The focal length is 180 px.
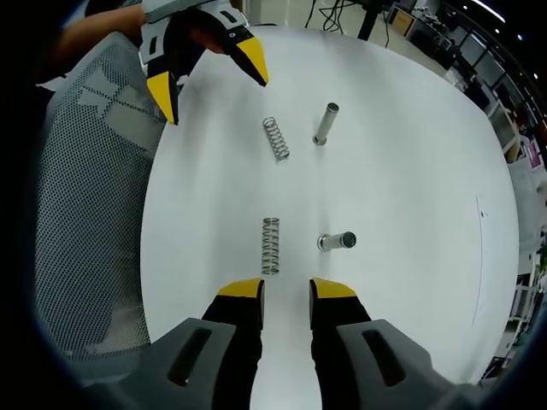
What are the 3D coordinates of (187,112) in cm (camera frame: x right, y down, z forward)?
(-12.7, -12.5, 20.3)

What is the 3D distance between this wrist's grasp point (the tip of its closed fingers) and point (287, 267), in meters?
0.04

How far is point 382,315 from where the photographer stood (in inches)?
5.83

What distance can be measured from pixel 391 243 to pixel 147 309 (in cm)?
28.5

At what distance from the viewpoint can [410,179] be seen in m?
0.19

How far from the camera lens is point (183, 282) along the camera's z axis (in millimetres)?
150

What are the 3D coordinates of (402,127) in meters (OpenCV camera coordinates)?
(0.192, -0.119, 0.218)

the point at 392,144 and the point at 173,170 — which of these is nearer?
the point at 173,170

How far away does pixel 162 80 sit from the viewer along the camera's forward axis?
0.09 m

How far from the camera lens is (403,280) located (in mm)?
159

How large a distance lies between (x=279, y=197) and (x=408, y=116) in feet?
0.89

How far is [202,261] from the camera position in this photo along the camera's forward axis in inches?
6.18

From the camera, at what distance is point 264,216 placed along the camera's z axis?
17.2cm

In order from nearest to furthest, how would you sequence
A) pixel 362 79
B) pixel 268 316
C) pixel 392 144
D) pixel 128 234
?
1. pixel 268 316
2. pixel 128 234
3. pixel 392 144
4. pixel 362 79

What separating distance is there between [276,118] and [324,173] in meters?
0.09

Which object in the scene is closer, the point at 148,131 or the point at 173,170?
the point at 173,170

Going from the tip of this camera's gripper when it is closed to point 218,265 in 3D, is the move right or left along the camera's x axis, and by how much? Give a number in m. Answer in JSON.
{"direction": "left", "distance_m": 0.062}

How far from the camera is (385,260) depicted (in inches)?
6.51

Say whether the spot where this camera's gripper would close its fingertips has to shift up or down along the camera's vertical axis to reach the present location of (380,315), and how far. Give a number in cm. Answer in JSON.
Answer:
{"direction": "down", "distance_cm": 6.1}

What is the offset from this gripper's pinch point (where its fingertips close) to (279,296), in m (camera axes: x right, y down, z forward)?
(-0.005, 0.025, 0.027)

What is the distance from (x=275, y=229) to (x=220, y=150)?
4.16 inches

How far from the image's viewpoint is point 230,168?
0.18 metres

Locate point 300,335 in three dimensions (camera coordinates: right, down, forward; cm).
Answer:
(2.0, 12.8, 14.2)

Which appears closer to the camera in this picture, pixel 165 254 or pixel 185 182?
pixel 165 254

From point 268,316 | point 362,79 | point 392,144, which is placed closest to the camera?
point 268,316

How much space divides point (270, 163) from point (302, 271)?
112 millimetres

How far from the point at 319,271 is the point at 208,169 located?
15.4 cm
